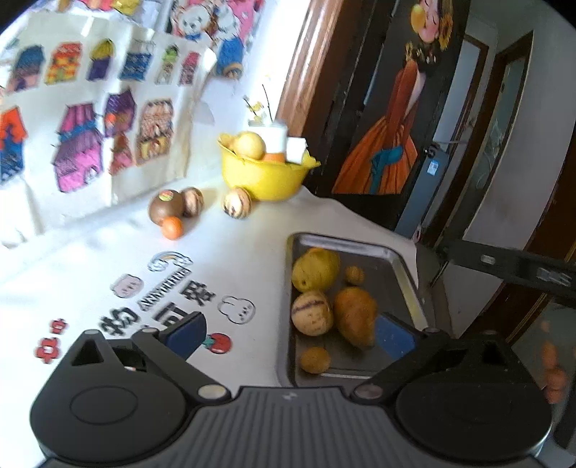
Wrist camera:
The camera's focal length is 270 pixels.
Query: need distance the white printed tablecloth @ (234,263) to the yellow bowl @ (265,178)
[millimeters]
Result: ~194 millimeters
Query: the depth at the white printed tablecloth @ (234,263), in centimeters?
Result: ~35.7 centimeters
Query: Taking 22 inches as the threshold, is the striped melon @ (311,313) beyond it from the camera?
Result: no
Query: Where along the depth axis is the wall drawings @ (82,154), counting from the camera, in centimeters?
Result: ~24.7 centimeters
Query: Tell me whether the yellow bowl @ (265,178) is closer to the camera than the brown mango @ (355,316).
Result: no
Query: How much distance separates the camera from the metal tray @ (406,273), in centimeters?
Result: ~40.3 centimeters
